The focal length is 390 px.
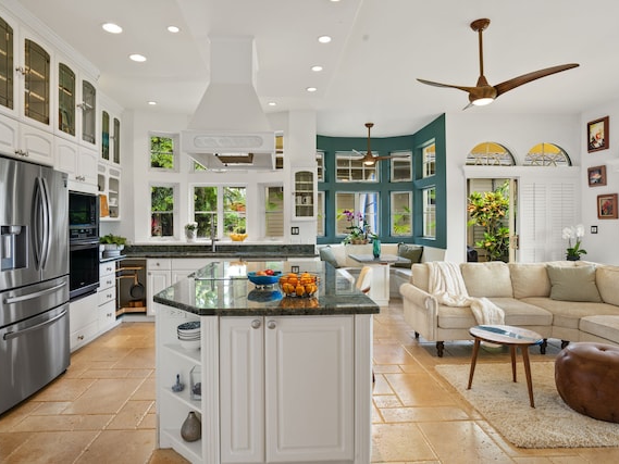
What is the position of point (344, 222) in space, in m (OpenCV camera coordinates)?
(0.71, -0.20, 8.00)

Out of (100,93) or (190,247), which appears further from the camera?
(190,247)

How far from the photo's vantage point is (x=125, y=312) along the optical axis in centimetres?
533

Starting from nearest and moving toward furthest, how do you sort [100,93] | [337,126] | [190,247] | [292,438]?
1. [292,438]
2. [100,93]
3. [190,247]
4. [337,126]

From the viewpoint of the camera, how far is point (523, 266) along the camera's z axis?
15.2 ft

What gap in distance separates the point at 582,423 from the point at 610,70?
13.7 ft

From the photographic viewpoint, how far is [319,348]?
202 centimetres

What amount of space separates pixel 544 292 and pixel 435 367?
1.86 meters

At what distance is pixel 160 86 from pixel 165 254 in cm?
221

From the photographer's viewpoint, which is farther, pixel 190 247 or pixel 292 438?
pixel 190 247

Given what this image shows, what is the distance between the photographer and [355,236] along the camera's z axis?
7.13m

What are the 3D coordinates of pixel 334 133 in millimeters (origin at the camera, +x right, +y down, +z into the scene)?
(481, -1915, 7553)

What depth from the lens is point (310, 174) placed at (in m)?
6.06

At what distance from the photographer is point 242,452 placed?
6.55ft

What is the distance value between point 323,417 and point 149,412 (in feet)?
4.80

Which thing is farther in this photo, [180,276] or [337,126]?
[337,126]

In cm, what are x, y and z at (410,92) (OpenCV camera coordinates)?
(138, -190, 536)

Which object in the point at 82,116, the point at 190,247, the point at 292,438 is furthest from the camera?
the point at 190,247

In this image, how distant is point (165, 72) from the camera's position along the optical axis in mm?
4287

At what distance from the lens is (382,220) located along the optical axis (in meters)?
8.01

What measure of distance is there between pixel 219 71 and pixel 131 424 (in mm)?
2774

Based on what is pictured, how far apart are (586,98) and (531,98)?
0.81 meters

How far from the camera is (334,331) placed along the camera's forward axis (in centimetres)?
203
